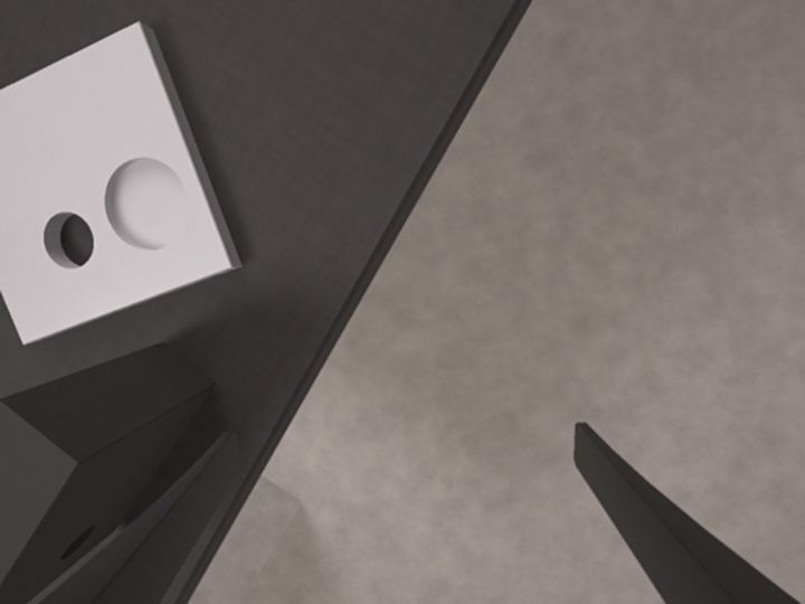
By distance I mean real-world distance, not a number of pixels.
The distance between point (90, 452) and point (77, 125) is 13 centimeters.
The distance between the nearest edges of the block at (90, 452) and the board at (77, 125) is 2 centimeters.
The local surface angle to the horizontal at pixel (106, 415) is 90 degrees.
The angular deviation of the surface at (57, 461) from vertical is 90 degrees.
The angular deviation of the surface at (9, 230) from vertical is 90 degrees.
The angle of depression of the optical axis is 78 degrees.
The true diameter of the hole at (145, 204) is 4 centimeters.
